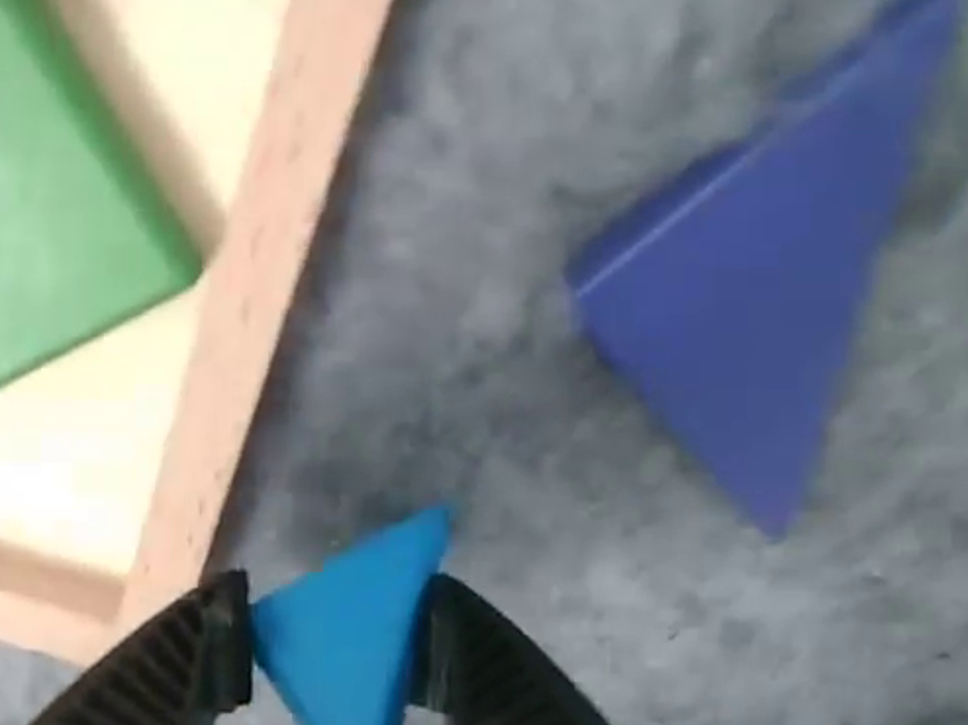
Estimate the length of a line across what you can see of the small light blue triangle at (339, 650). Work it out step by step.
Physical size ≈ 2.2 cm
Edge pixels: (252, 630), (412, 668)
Apparent size = √((412 − 252)² + (668 − 630)²) = 164 px
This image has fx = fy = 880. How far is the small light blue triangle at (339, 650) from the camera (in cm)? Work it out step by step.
Distance = focal length × physical size ÷ apparent size = 880 × 2.2 ÷ 164 = 11.8 cm
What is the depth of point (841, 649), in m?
0.137
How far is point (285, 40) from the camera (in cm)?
9.1
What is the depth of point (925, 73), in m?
0.090
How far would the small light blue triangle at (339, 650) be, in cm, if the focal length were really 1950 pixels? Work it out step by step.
Distance = focal length × physical size ÷ apparent size = 1950 × 2.2 ÷ 164 = 26.2 cm
